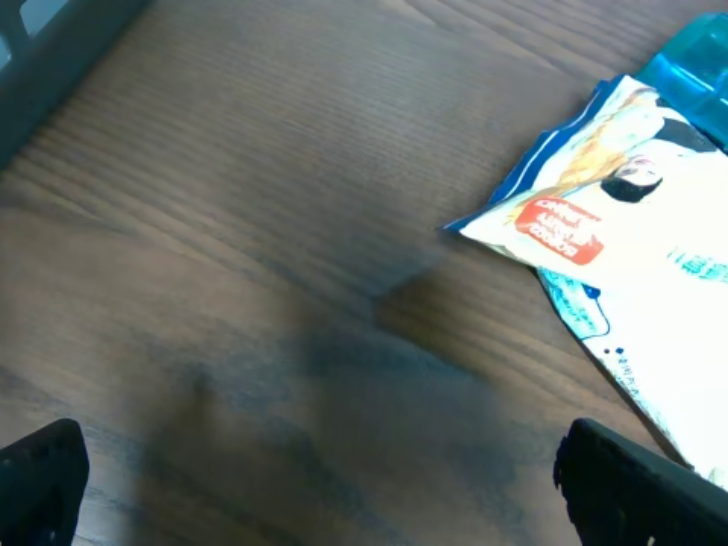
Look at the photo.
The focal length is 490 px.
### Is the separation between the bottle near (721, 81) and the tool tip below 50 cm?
Yes.

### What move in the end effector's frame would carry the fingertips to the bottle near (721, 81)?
Right by 18.1 cm; up by 5.4 cm; forward by 16.4 cm.

